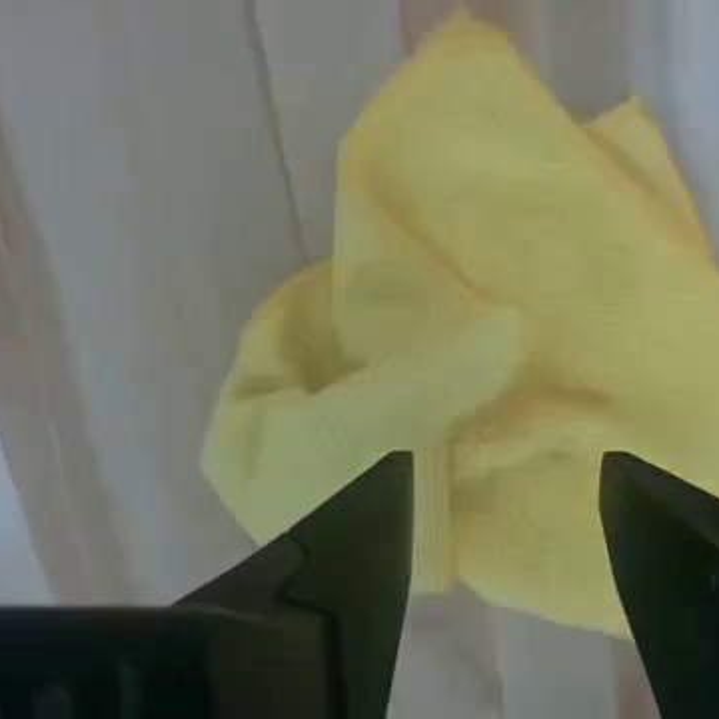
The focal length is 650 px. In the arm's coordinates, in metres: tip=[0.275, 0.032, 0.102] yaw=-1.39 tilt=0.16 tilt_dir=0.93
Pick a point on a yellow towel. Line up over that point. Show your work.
Yellow towel: pixel (564, 340)
Spot straight below the gripper: (514, 361)
Error right in the picture: about 0.016 m
Error up in the picture: about 0.002 m
Picture right, in the arm's axes = (cos(yaw), sin(yaw)) = (cos(-1.39), sin(-1.39)) = (0.180, -0.984)
Picture up, in the arm's axes = (-sin(yaw), cos(yaw)) = (0.984, 0.180)
Move = error right * picture right + error up * picture up = 0.016 * (0.180, -0.984) + 0.002 * (0.984, 0.180) = (0.005, -0.015) m
Goal = tip + move = (0.275, 0.032) + (0.005, -0.015) = (0.280, 0.017) m
Distance to move = sqrt(0.005^2 + (-0.015)^2) = 0.016 m
Lined up before moving (within 0.02 m)? 0.016 < 0.02, so yes
